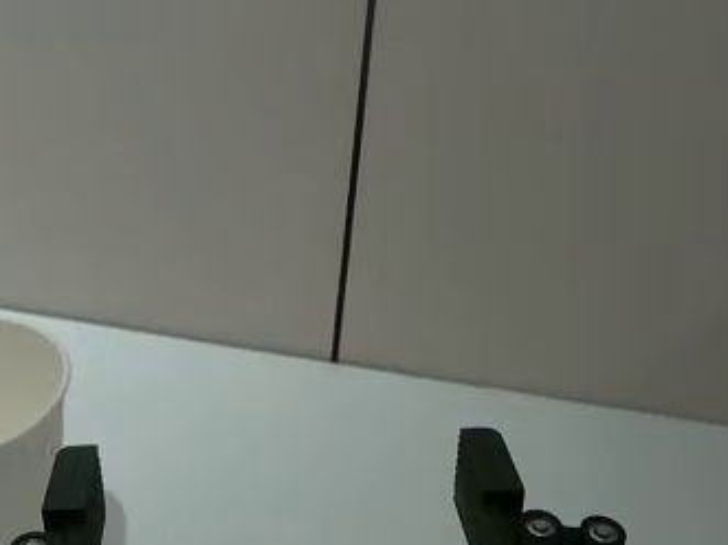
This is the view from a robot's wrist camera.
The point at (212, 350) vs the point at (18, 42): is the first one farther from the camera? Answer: Yes.
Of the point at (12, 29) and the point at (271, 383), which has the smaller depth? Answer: The point at (12, 29).
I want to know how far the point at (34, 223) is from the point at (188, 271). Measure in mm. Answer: 102 millimetres.
